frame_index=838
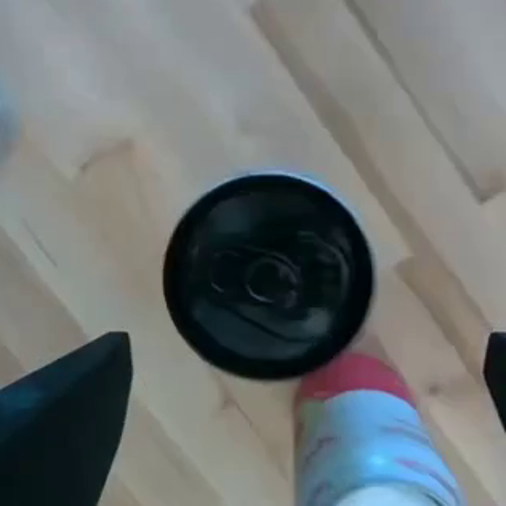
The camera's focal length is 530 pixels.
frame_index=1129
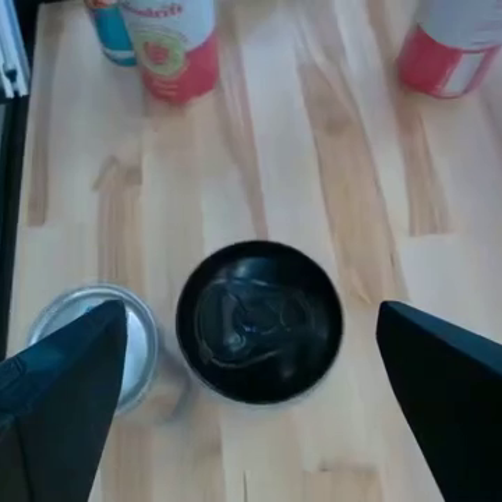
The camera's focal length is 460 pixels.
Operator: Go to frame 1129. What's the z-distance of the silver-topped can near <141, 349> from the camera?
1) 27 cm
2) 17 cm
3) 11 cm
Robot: 2)
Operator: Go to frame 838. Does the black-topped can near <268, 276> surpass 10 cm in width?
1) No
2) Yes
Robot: 1)
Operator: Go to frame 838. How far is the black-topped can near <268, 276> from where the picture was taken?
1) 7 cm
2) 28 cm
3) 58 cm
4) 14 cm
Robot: 4)
